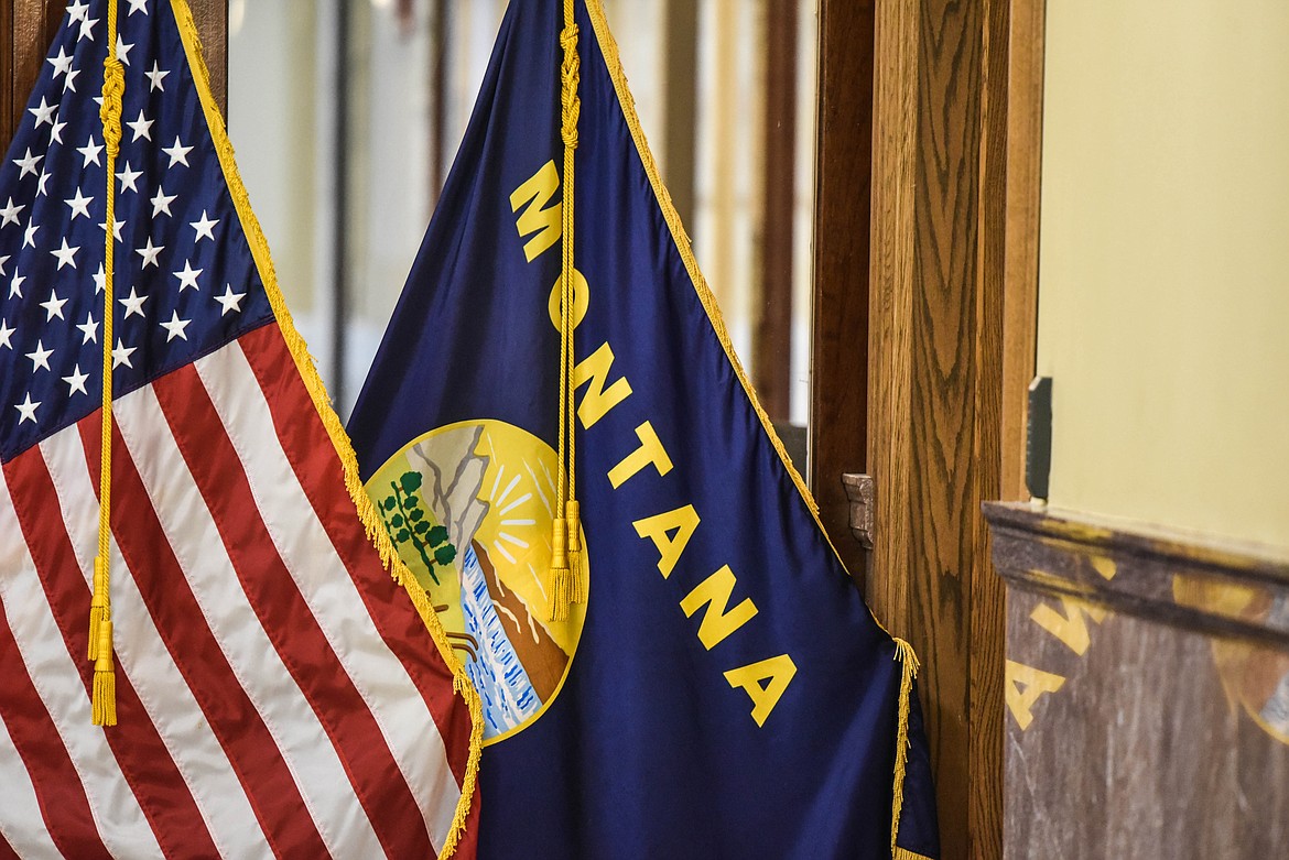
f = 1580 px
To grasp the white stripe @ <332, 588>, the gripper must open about 0.2 feet.
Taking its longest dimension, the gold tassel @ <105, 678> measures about 0.5 feet.
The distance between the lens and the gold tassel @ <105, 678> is 6.9 feet.
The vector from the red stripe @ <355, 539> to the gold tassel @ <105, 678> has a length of 1.2 feet.
